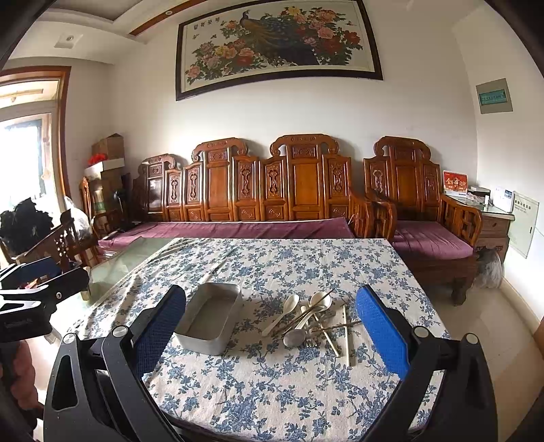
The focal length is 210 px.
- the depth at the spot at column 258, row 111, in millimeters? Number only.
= 1498
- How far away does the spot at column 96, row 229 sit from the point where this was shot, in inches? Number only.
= 56.6
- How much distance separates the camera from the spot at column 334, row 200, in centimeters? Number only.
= 149.9
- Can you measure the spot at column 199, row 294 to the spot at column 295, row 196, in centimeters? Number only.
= 116.7
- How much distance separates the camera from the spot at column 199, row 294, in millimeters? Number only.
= 544
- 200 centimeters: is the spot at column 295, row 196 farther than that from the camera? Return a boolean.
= false
